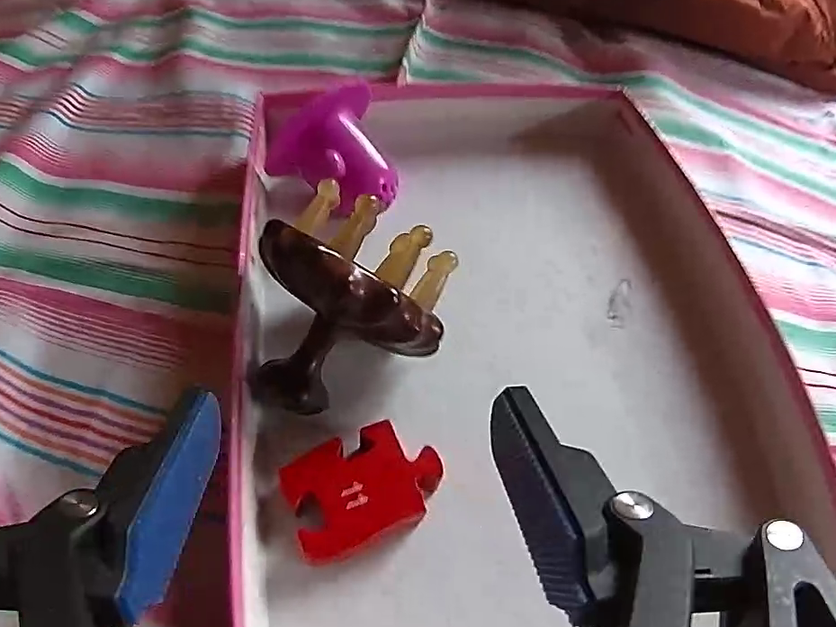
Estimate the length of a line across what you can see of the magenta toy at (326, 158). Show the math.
Physical size ≈ 4.1 cm
Endpoints: (276, 175), (371, 144)
Apparent size = √((371 - 276)² + (175 - 144)²) = 100 px
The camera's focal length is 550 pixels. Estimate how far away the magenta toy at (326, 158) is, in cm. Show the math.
Depth = focal length × physical size / apparent size = 550 × 4.1 / 100 = 22.6 cm
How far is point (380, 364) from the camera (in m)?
0.190
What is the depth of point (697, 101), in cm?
31.4
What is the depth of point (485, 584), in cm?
13.9
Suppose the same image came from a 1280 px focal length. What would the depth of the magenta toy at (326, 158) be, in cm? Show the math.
Depth = focal length × physical size / apparent size = 1280 × 4.1 / 100 = 52.5 cm
